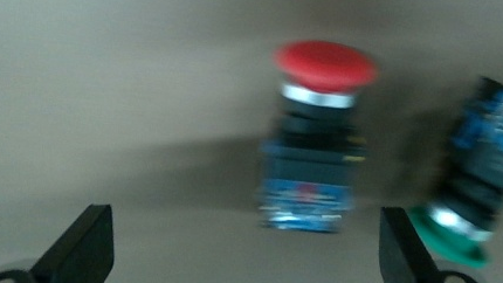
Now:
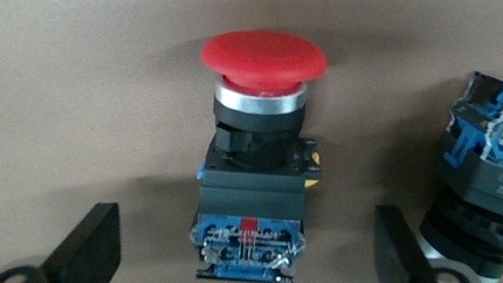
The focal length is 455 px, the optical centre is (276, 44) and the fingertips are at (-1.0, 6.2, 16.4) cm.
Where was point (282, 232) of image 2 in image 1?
[333, 194]
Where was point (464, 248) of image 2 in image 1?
[465, 207]
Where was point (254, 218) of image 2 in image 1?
[311, 183]
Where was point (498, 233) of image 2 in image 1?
[492, 198]
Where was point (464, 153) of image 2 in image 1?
[469, 137]
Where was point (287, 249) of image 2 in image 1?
[337, 207]
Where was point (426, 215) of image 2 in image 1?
[436, 182]
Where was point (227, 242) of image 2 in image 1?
[287, 200]
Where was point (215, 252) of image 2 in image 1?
[276, 207]
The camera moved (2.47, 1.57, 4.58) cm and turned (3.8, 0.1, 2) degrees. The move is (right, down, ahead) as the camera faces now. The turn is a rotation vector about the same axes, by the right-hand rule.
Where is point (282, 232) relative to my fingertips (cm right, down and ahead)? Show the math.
Match in image 1: (333, 194)
Lens distortion: small
Corrected for the turn = (333, 194) rotated by (-3.8, -0.1, -2) degrees = (339, 226)
Shift in x = 339 - 282 = 57 px
Pixels from centre = 339 - 276 = 63 px
Depth = (focal length × move right - pixels from centre × move ahead) / shift = (455 × 2.47 - 63 × 4.58) / 57 = (1123.85 - 288.54) / 57 = 835.31 / 57 = 14.7 cm
Right of the camera = (x - centre x) × depth / focal length = (282 - 276) × 14.7 / 455 = 0.2 cm
Down from the camera = (y - centre y) × depth / focal length = (232 - 44) × 14.7 / 455 = 6.1 cm
Offset = (right, down, depth) - fingertips = (0.2, 6.1, 14.7) - (-1.0, 6.2, 16.4) = (1.2, -0.1, -1.7) cm
Between the fingers? yes
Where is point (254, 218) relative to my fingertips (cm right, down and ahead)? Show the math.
Match in image 1: (311, 183)
Lens distortion: small
Corrected for the turn = (311, 183) rotated by (-3.8, -0.1, -2) degrees = (316, 215)
Shift in x = 316 - 254 = 62 px
Pixels from centre = 316 - 276 = 40 px
Depth = (focal length × move right - pixels from centre × move ahead) / shift = (455 × 2.47 - 40 × 4.58) / 62 = (1123.85 - 183.2) / 62 = 940.65 / 62 = 15.2 cm
Right of the camera = (x - centre x) × depth / focal length = (254 - 276) × 15.2 / 455 = -0.7 cm
Down from the camera = (y - centre y) × depth / focal length = (218 - 44) × 15.2 / 455 = 5.8 cm
Offset = (right, down, depth) - fingertips = (-0.7, 5.8, 15.2) - (-1.0, 6.2, 16.4) = (0.3, -0.4, -1.2) cm
Between the fingers? yes
